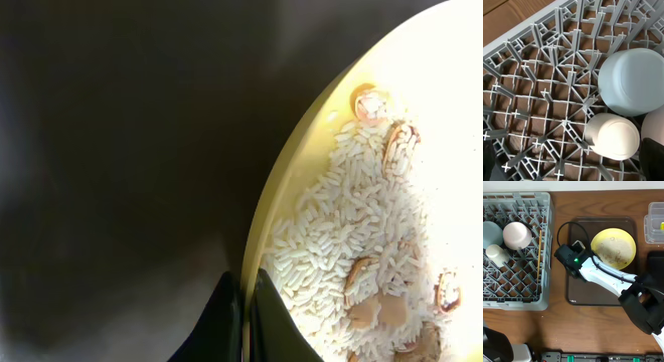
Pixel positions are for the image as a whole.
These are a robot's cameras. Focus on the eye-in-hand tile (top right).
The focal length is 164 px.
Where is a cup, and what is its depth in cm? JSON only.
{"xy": [612, 136], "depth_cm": 22.3}
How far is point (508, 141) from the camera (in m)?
0.320
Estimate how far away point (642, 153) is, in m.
0.085
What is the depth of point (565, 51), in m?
0.354
